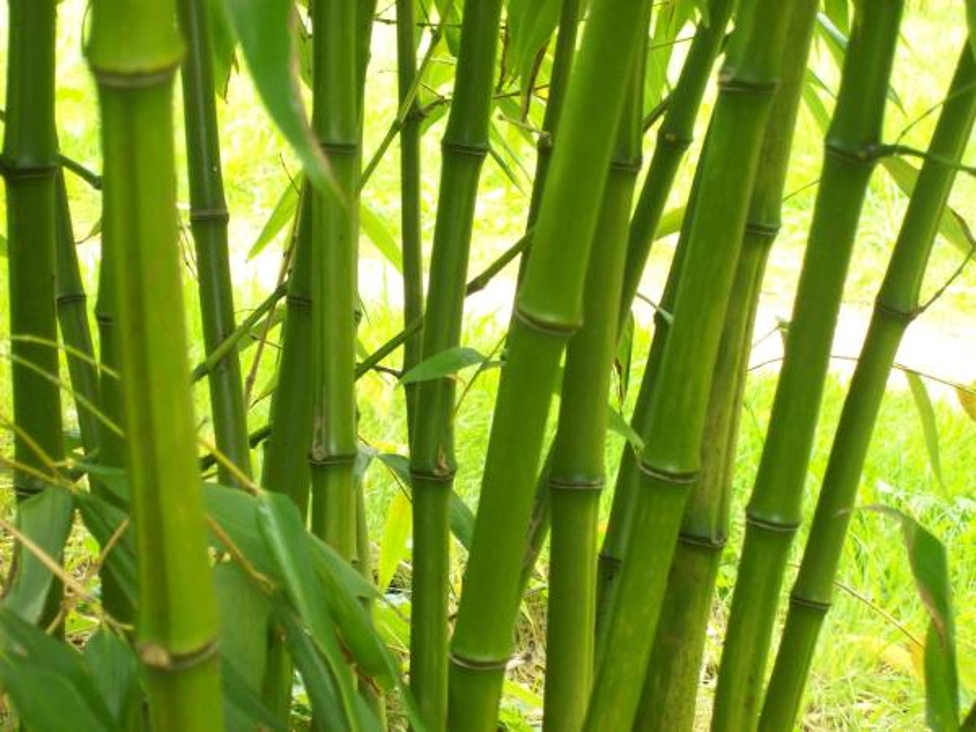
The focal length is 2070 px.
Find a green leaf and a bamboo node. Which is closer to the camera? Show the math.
Green leaf: at (926, 420), depth ≈ 136.6 cm
Bamboo node: at (135, 77), depth ≈ 84.7 cm
Comparison: 84.7 < 136.6
Closer: bamboo node
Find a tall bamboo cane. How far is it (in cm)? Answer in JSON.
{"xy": [77, 321], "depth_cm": 136.4}
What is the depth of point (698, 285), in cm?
109.6
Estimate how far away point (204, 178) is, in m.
1.25
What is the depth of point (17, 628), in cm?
99.8
